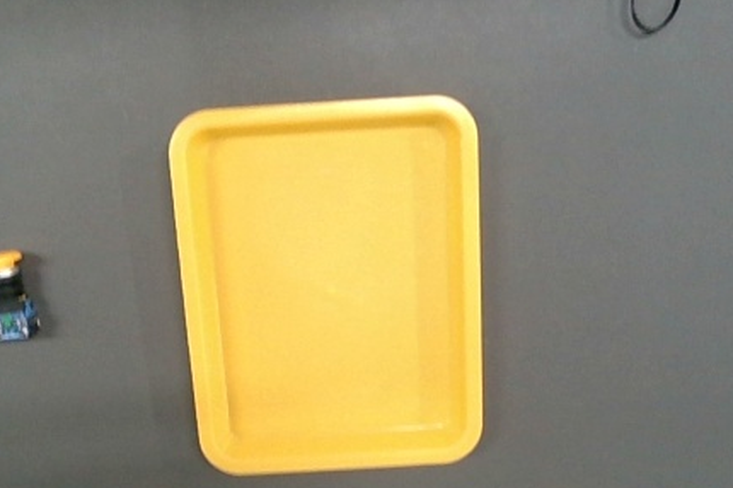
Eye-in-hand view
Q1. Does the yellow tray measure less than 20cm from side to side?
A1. no

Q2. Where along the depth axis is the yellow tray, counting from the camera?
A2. 60.5cm

